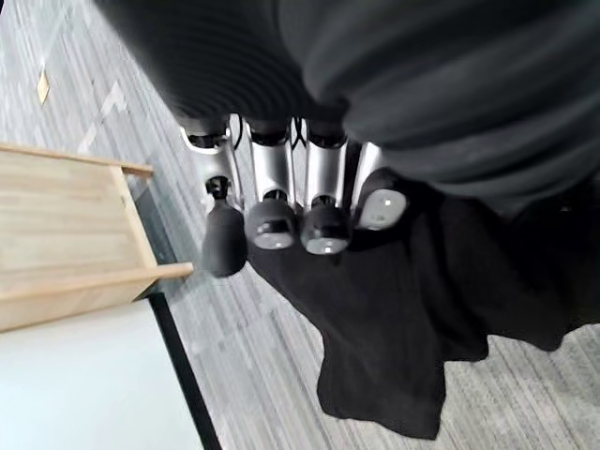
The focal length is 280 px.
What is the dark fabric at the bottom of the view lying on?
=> The dark fabric is lying on the grey patterned floor.
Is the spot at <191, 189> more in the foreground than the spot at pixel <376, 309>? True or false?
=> false
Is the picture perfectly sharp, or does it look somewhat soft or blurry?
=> The picture looks somewhat soft and blurry.
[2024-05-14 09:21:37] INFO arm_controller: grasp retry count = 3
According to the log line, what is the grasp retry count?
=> The grasp retry count is 3.
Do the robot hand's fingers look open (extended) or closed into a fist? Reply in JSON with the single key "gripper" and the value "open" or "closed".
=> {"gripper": "open"}
